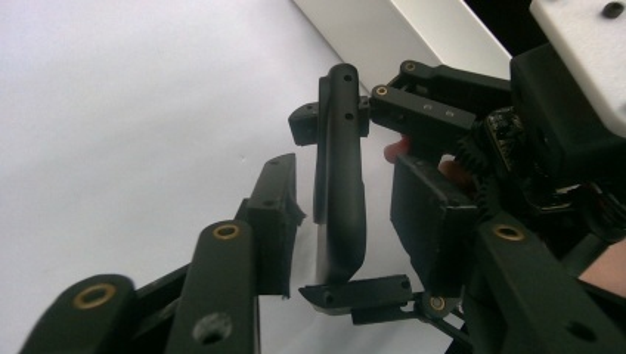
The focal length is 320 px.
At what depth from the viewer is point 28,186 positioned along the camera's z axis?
8.39 inches

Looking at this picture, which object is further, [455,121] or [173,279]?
[455,121]

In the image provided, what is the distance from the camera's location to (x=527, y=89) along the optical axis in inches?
4.84

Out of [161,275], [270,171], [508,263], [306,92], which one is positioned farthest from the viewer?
[306,92]

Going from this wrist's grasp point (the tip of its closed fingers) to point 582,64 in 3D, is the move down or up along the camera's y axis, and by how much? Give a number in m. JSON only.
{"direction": "up", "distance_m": 0.037}

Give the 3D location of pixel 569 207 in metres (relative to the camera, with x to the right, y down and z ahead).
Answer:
(0.093, 0.011, 0.116)

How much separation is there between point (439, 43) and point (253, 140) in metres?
0.294

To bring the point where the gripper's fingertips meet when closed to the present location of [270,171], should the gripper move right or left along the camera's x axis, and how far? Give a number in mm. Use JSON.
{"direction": "left", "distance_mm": 23}

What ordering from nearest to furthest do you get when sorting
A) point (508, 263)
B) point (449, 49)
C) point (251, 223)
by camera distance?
point (508, 263)
point (251, 223)
point (449, 49)

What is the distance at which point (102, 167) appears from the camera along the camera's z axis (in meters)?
0.234

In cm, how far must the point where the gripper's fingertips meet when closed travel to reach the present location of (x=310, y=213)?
17.6

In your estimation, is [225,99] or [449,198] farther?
[225,99]

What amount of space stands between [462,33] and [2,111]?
459 millimetres

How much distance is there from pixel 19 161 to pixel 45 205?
0.036 m

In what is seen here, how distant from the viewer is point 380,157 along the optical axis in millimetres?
336

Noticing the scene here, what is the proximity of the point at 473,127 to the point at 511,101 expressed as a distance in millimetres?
26

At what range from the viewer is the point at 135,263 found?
22.1 cm

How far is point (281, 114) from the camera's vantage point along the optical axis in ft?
1.013

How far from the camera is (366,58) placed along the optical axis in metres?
0.332

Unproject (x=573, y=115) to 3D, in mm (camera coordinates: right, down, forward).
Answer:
(89, -21, 108)

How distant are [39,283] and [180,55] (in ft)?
0.676

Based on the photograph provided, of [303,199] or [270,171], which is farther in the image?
[303,199]

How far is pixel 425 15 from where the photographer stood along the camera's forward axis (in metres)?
0.414

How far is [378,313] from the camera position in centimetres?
12.2

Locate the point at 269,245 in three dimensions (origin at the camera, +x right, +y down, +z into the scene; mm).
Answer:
(-11, 17, 81)

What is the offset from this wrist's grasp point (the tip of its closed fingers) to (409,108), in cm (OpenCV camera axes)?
(3.5, -3.4, 3.6)

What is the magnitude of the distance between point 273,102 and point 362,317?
9.16 inches
